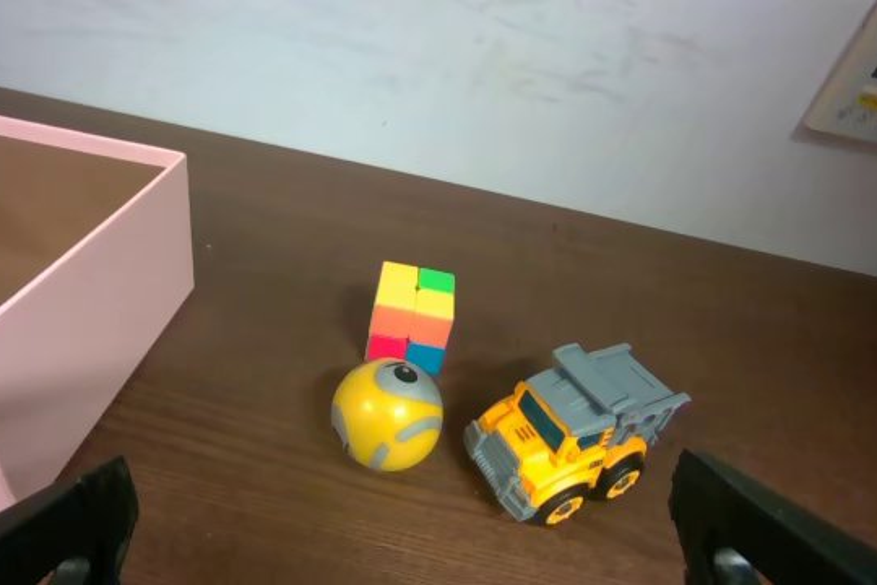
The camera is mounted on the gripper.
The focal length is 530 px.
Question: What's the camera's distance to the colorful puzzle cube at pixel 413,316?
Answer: Around 32.0 cm.

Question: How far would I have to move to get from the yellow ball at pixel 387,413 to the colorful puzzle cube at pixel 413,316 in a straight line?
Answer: Around 8.3 cm.

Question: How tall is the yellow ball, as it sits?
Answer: Around 5.7 cm.

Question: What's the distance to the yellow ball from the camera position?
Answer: Around 25.1 cm.

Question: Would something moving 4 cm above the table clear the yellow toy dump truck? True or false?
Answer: False.

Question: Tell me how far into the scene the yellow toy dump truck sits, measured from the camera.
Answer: Around 24.6 cm.

